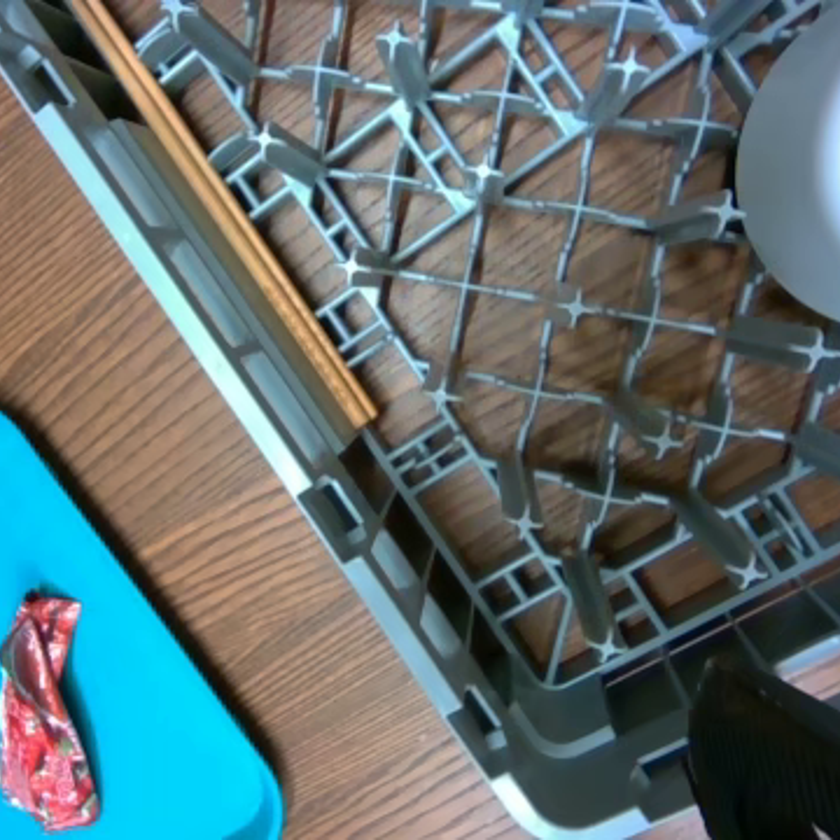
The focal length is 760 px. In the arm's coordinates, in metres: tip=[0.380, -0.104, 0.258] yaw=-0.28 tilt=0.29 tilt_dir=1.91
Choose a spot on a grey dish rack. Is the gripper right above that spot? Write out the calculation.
Grey dish rack: at (563, 719)
Where the gripper would land: (429, 386)
Offset right in the image ≈ 0.062 m
Offset up in the image ≈ -0.134 m
Image right, in the arm's axes = (cos(yaw), sin(yaw)) = (cos(-0.28), sin(-0.28)) = (0.961, -0.276)
Image up, in the arm's axes = (-sin(yaw), cos(yaw)) = (0.276, 0.961)
Move = offset right * image right + offset up * image up = 0.062 * (0.961, -0.276) + (-0.134) * (0.276, 0.961) = (0.023, -0.146) m
New position = tip + move = (0.380, -0.104) + (0.023, -0.146) = (0.403, -0.250) m
Distance to move = sqrt(0.023^2 + (-0.146)^2) = 0.148 m
Lined up (within 0.02 m)? 0.148 >= 0.02, so no
